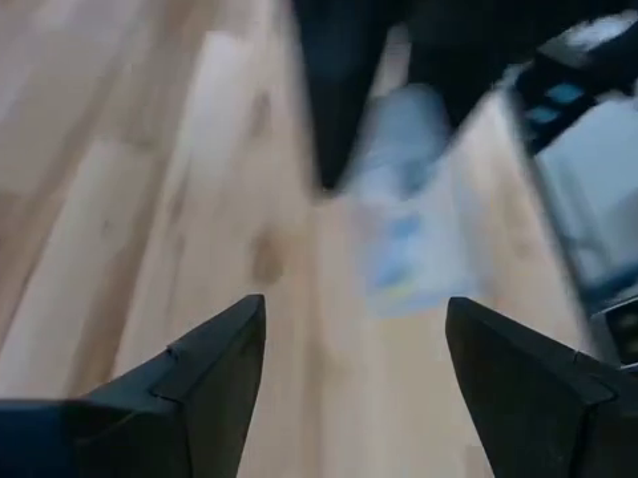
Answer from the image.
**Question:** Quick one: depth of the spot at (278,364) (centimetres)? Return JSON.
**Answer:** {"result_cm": 21.8}

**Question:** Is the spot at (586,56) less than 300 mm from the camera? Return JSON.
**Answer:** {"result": false}

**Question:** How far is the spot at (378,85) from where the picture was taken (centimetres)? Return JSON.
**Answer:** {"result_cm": 10.5}

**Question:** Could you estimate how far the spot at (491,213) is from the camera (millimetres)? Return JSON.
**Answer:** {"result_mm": 356}

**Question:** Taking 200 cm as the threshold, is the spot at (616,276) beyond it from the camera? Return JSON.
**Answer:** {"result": false}

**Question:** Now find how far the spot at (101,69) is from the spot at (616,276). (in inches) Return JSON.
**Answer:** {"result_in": 37.8}

